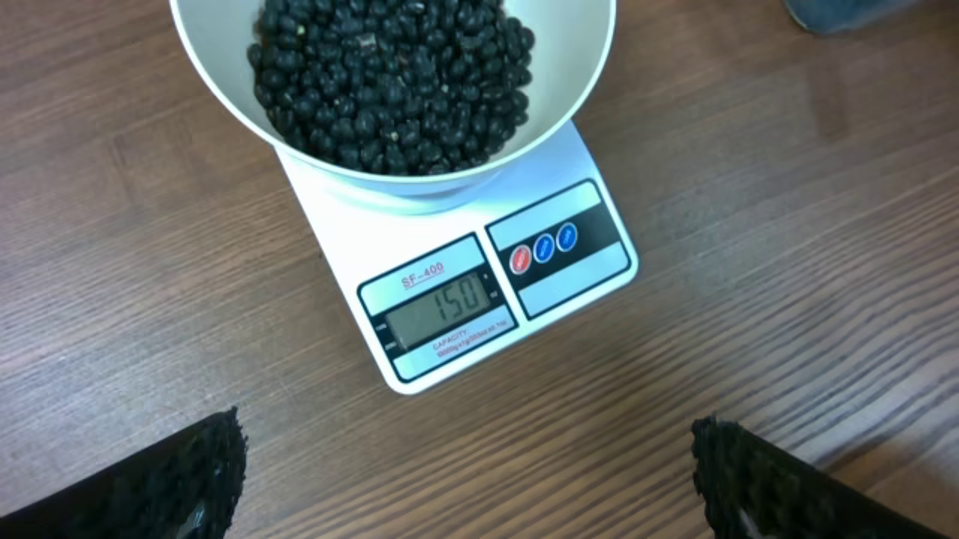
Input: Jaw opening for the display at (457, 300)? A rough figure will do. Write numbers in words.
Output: Two centimetres.
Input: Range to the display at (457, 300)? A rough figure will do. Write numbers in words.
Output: Twenty-five centimetres.
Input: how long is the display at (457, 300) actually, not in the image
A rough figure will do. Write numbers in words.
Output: Five centimetres.
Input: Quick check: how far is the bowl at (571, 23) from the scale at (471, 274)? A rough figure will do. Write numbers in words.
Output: Thirteen centimetres.
